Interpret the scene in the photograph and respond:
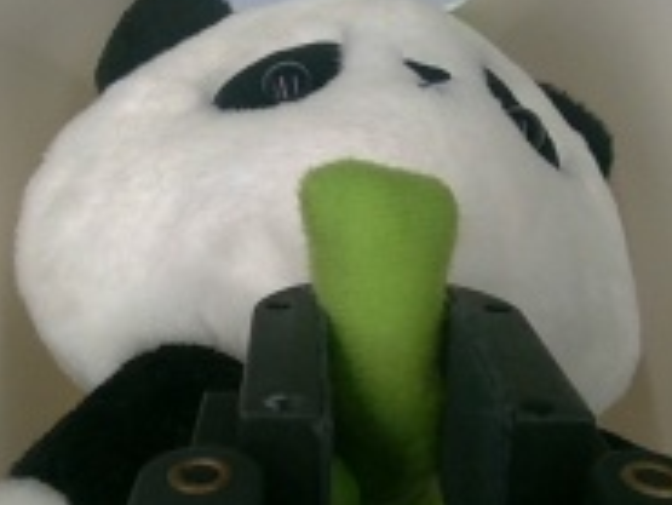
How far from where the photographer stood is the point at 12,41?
0.617 feet

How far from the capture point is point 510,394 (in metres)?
0.078

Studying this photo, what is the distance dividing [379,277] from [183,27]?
0.384 feet

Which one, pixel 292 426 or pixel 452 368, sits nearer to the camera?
pixel 292 426

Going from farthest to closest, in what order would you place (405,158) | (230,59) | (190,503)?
(230,59) → (405,158) → (190,503)

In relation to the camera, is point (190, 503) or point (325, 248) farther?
point (325, 248)

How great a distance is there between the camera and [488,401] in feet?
0.264

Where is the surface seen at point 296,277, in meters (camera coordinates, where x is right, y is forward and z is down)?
(-0.006, 0.120, 0.004)

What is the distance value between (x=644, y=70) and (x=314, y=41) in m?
0.093

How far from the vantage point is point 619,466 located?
7.2cm

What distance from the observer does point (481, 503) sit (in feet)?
0.264

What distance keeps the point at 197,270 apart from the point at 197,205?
0.039 ft

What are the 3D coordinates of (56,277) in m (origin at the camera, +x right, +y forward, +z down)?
(-0.054, 0.151, 0.005)

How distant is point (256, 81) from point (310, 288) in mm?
65

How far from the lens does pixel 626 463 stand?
0.072 meters

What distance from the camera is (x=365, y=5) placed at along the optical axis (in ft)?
0.560

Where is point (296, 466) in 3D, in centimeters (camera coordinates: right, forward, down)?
(-0.4, 7.4, 2.0)

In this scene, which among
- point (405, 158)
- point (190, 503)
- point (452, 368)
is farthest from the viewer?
point (405, 158)

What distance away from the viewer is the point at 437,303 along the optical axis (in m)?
0.103

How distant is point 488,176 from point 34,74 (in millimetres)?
125

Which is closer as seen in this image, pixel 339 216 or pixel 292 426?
pixel 292 426

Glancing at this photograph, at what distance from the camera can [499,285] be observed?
13.5cm
